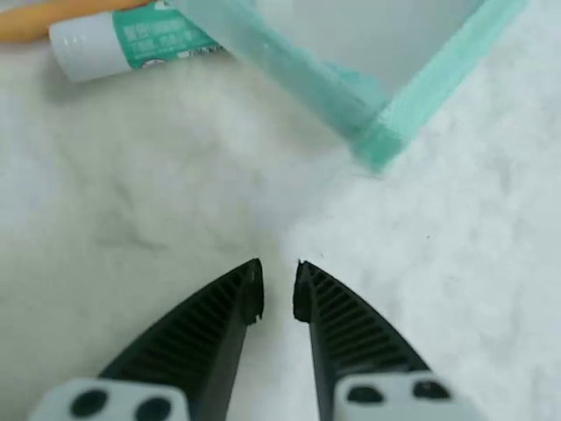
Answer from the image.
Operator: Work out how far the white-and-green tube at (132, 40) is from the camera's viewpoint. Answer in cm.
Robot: 14
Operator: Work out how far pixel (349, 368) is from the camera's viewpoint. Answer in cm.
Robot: 9
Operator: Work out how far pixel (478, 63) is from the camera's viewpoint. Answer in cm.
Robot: 15
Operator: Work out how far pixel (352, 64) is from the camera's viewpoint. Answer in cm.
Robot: 15
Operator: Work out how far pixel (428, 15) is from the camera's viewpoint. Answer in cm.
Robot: 15
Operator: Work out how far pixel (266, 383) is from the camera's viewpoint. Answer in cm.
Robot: 14
